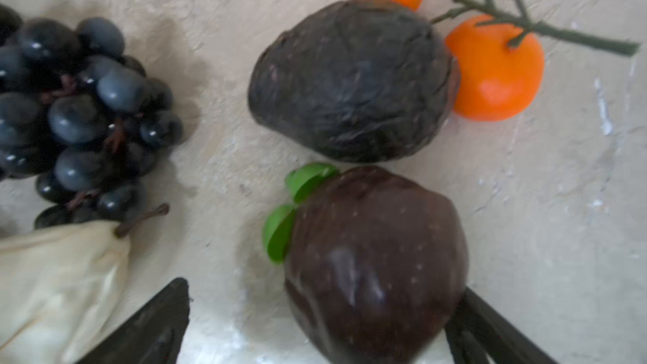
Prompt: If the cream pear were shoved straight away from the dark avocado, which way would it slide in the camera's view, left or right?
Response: left

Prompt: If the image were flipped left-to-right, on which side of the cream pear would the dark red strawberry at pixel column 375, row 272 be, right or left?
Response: left

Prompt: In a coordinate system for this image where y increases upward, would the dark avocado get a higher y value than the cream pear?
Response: yes

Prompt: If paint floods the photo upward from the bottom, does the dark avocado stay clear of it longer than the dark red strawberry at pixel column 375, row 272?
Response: yes

